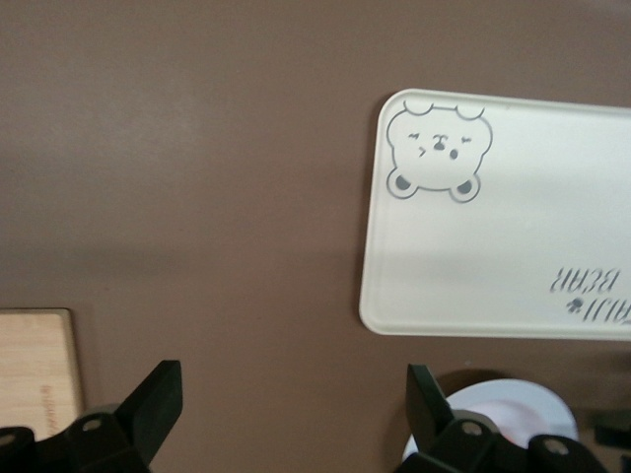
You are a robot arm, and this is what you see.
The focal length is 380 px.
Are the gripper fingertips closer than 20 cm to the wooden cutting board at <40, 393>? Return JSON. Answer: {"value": false}
